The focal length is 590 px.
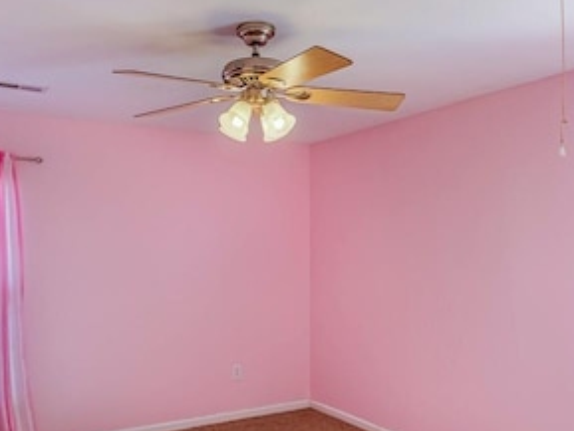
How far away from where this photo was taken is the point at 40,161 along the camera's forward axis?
158 inches

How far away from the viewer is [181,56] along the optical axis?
2934mm

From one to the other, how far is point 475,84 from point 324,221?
1921 millimetres

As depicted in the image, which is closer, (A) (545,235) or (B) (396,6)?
(B) (396,6)

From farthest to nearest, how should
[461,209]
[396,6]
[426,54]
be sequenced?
1. [461,209]
2. [426,54]
3. [396,6]

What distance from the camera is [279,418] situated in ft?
15.9

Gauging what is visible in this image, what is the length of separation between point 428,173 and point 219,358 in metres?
2.19

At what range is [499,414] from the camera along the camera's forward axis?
3.57 m

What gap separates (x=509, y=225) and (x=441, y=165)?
2.16 ft

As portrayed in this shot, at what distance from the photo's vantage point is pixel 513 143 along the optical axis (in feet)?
11.7

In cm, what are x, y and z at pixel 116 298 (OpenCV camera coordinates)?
(-127, 63, 432)

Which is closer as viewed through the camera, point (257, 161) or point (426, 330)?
point (426, 330)

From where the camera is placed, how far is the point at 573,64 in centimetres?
318

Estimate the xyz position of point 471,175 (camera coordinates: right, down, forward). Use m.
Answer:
(1.16, -0.24, 3.82)

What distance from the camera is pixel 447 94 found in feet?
12.3

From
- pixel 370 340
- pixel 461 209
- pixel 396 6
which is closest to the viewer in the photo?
pixel 396 6

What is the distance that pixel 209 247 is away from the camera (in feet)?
15.6

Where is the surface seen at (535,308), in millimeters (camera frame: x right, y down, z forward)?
(1413, 542, 3415)

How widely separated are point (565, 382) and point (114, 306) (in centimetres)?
300

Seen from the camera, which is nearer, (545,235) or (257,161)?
(545,235)

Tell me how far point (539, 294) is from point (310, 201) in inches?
90.9

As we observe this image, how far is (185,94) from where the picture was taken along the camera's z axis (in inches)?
142

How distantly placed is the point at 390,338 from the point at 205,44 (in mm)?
2600
